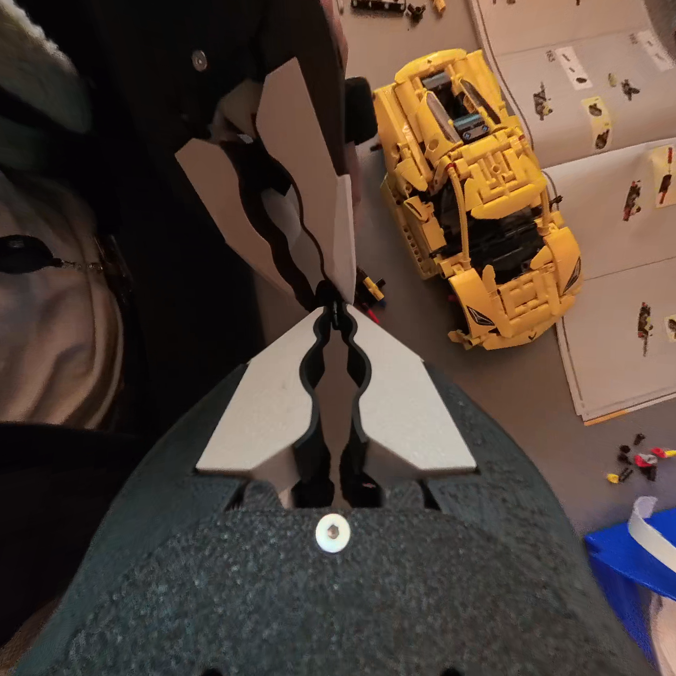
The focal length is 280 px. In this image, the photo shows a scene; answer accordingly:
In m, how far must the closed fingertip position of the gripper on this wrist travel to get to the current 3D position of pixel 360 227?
0.158

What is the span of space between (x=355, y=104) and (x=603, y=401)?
1.178 ft

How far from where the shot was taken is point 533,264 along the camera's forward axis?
24.5 cm

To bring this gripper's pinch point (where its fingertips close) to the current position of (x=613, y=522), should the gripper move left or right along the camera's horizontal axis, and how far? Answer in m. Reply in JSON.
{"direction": "right", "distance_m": 0.284}

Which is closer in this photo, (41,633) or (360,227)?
(41,633)

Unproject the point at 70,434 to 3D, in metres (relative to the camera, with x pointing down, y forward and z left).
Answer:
(0.067, 0.196, 0.185)

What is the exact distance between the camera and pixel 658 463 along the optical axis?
297 mm

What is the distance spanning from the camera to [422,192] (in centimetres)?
25.2

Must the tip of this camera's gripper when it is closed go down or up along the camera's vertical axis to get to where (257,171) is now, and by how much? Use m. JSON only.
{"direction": "up", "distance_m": 0.069}

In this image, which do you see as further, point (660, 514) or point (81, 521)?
point (660, 514)

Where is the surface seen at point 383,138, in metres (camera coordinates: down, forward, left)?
(-0.170, 0.241, -0.039)

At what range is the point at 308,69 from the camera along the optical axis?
0.101 m

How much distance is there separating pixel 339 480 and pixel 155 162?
27.1 centimetres

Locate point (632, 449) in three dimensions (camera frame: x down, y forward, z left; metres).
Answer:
(0.116, 0.295, -0.307)

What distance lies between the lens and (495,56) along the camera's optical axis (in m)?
0.289

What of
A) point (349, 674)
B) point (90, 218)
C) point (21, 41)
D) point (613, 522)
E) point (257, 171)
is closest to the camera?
point (349, 674)

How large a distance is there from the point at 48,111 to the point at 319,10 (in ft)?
0.809

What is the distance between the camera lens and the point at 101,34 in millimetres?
108

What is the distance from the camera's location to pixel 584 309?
0.292 metres

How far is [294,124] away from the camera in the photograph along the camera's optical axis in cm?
11.1

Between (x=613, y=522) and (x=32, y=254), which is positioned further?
(x=613, y=522)

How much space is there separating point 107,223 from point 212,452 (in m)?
0.314

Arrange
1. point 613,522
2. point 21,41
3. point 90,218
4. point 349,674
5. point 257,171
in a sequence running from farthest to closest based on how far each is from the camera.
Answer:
point 613,522 → point 90,218 → point 21,41 → point 257,171 → point 349,674

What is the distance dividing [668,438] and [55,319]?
1.956 ft

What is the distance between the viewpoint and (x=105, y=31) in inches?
4.23

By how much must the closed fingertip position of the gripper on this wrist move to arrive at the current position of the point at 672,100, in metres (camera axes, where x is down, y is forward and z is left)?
(-0.224, 0.133, -0.337)

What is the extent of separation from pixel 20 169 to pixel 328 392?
33.1 centimetres
